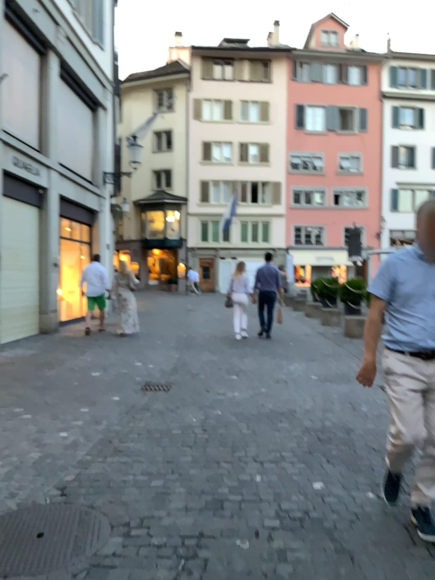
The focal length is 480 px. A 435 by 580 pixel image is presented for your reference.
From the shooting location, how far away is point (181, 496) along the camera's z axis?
287 cm

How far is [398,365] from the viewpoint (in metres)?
2.54

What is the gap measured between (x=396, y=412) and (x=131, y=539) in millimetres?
1495

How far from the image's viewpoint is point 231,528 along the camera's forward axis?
8.19ft

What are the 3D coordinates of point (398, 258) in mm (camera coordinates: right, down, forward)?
(987, -137, 2623)

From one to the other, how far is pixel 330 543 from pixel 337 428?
6.02 ft

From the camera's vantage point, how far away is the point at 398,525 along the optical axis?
8.27ft

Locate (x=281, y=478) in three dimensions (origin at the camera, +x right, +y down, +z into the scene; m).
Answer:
(0.41, 1.24, 3.10)

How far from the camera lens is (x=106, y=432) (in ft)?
13.2

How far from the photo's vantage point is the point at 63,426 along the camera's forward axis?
419cm

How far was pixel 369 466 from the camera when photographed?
3.30 meters

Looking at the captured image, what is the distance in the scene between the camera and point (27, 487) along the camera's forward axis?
10.0 ft

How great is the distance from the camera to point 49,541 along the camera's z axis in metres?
2.44

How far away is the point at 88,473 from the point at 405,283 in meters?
2.35

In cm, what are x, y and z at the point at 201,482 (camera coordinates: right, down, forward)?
(-9, 125, 305)
